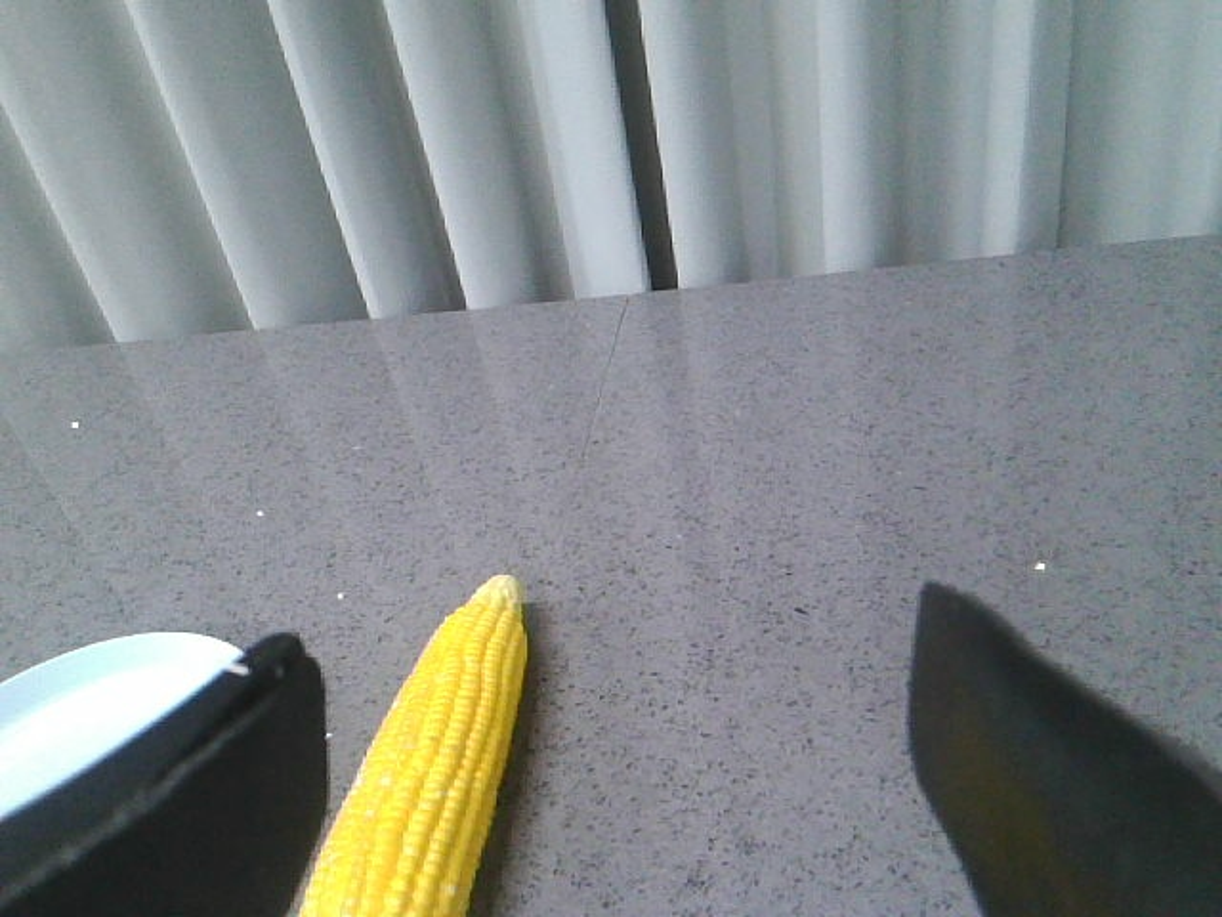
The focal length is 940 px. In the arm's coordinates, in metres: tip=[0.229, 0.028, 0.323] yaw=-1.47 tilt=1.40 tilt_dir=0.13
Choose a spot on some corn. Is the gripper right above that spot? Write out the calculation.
Corn: at (434, 770)
Spot straight below the gripper: below the picture
Gap right in the picture ~ -0.097 m
Gap up in the picture ~ 0.136 m
Picture right, in the arm's axes = (cos(yaw), sin(yaw)) = (cos(-1.47), sin(-1.47)) = (0.101, -0.995)
Picture up, in the arm's axes = (-sin(yaw), cos(yaw)) = (0.995, 0.101)
Move = gap right * picture right + gap up * picture up = -0.097 * (0.101, -0.995) + 0.136 * (0.995, 0.101) = (0.126, 0.110) m
Goal = tip + move = (0.229, 0.028) + (0.126, 0.110) = (0.355, 0.138) m
Length of the move = sqrt(0.126**2 + 0.110**2) = 0.167 m
Lined up (within 0.02 m)? 0.167 >= 0.02, so no
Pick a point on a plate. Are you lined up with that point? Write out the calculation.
Plate: at (75, 696)
Spot straight below the gripper: below the picture
Gap right in the picture ~ -0.294 m
Gap up in the picture ~ 0.234 m
Picture right, in the arm's axes = (cos(yaw), sin(yaw)) = (cos(-1.47), sin(-1.47)) = (0.101, -0.995)
Picture up, in the arm's axes = (-sin(yaw), cos(yaw)) = (0.995, 0.101)
Move = gap right * picture right + gap up * picture up = -0.294 * (0.101, -0.995) + 0.234 * (0.995, 0.101) = (0.203, 0.316) m
Goal = tip + move = (0.229, 0.028) + (0.203, 0.316) = (0.432, 0.344) m
Length of the move = sqrt(0.203**2 + 0.316**2) = 0.376 m
Lined up (within 0.02 m)? 0.376 >= 0.02, so no
